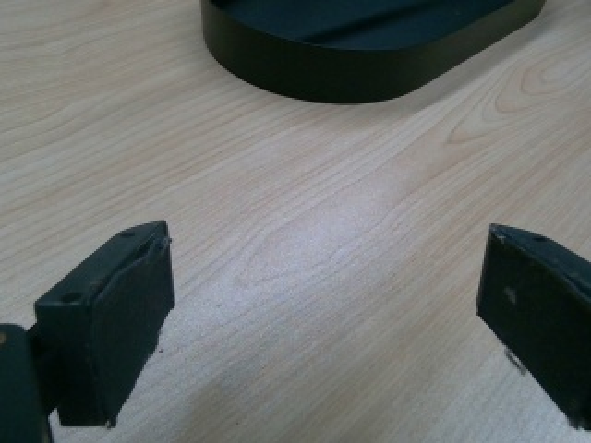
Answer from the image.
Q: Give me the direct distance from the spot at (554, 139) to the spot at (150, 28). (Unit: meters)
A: 0.240
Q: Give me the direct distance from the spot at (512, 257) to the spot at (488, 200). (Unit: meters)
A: 0.106
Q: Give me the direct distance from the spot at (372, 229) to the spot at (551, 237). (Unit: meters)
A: 0.077
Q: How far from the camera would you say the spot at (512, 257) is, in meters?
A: 0.083
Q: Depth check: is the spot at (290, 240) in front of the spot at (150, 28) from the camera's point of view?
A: Yep
